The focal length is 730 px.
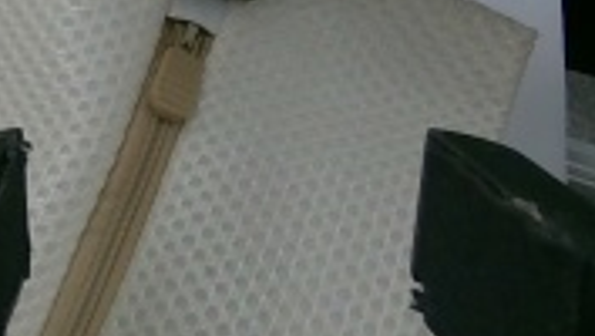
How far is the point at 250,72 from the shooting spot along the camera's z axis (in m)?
0.17

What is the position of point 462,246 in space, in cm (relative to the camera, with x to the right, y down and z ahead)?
(1.9, 0.9, 9.3)

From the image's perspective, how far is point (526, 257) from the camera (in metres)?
0.08

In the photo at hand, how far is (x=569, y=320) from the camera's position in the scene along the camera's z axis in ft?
0.25

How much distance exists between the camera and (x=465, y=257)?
93mm

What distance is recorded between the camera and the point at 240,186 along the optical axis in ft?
0.53

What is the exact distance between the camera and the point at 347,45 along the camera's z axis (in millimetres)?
176

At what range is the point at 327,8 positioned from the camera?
0.18 meters

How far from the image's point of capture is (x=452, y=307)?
0.10m

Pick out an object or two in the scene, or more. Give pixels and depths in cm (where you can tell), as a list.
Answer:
- tan zipper [115,233]
- slider [183,85]: 16.3 cm
